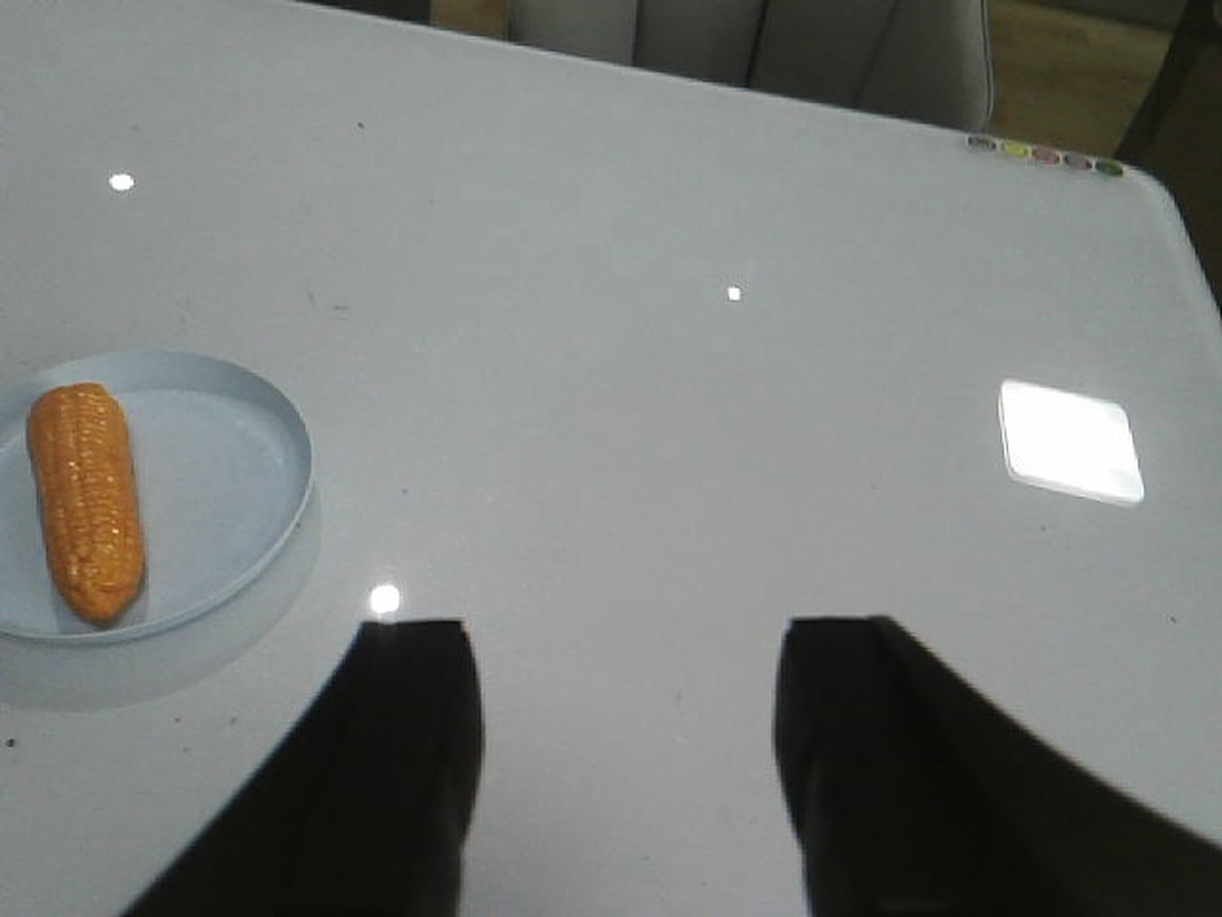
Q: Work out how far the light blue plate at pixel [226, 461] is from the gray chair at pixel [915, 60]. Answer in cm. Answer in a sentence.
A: Going straight from the light blue plate at pixel [226, 461] to the gray chair at pixel [915, 60] covers 74.4 cm.
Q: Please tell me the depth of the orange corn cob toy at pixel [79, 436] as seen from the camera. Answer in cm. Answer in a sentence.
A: The orange corn cob toy at pixel [79, 436] lies at roughly 45.8 cm from the camera.
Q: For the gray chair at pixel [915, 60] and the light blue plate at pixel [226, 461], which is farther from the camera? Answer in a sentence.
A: As for the gray chair at pixel [915, 60] and the light blue plate at pixel [226, 461], the farther away is the gray chair.
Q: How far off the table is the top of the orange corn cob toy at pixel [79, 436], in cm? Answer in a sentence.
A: The top of the orange corn cob toy at pixel [79, 436] is 4.5 cm above the table.
